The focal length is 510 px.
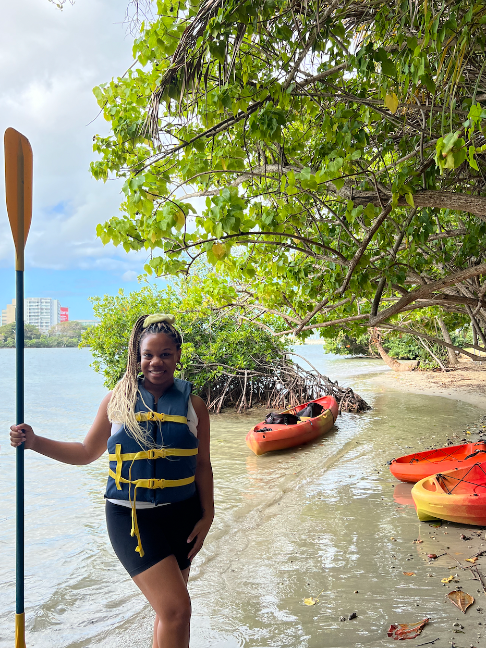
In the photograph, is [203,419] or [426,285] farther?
[426,285]

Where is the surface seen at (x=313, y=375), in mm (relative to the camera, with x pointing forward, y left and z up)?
(14874, -2022, -1500)

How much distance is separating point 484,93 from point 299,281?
3.24 meters

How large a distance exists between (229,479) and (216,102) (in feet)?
19.3

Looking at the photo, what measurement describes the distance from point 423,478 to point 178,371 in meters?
8.67

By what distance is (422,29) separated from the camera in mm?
3740

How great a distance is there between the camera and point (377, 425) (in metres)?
11.9

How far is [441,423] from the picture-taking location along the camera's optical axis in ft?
37.8

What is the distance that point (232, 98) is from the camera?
12.3 ft

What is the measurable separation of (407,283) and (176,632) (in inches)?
271

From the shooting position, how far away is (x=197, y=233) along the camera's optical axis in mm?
4588

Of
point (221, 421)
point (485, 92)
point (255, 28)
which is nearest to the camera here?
point (255, 28)

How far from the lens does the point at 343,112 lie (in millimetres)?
4272

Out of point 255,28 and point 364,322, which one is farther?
point 364,322

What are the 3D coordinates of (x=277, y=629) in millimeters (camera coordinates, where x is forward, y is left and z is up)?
(3360, -222, -1998)

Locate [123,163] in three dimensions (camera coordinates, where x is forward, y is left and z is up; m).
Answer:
(4.99, 1.16, 1.56)

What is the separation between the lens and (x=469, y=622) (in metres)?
3.18

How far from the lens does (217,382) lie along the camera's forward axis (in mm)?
15416

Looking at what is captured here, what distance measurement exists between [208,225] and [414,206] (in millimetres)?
1712

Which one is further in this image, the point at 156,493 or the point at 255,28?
the point at 255,28

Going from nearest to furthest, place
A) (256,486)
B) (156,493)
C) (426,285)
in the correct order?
(156,493) → (426,285) → (256,486)

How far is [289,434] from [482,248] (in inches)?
177

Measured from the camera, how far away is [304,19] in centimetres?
354
